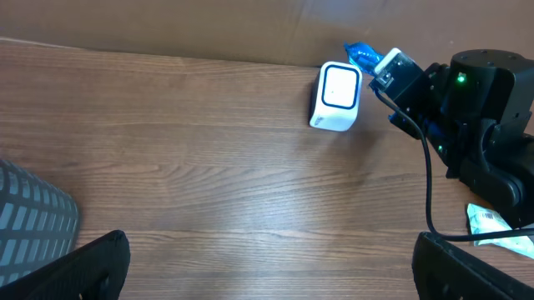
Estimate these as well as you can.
### What forward advance puts the fingertips level with the grey basket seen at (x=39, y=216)?
a. 90.9 cm
b. 8.8 cm
c. 41.7 cm
d. 19.1 cm
d

### For the grey basket, what's the left/right correction for the gripper?
a. 28.5 cm to the right
b. 28.5 cm to the left
b

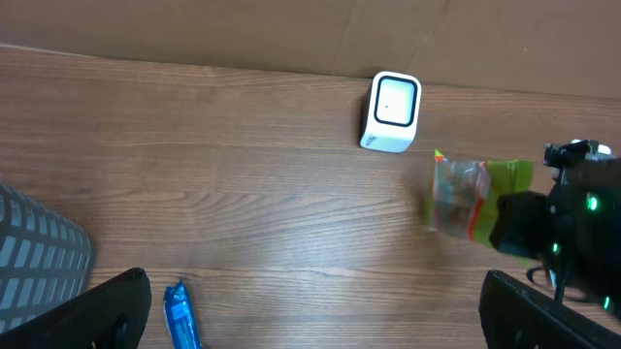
### What forward advance puts the fingertips level with the grey basket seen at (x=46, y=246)?
a. 19.3 cm
b. 75.4 cm
c. 38.1 cm
d. 9.7 cm
a

### For the grey basket, what's the left/right correction for the gripper?
a. 28.4 cm to the left
b. 28.4 cm to the right
a

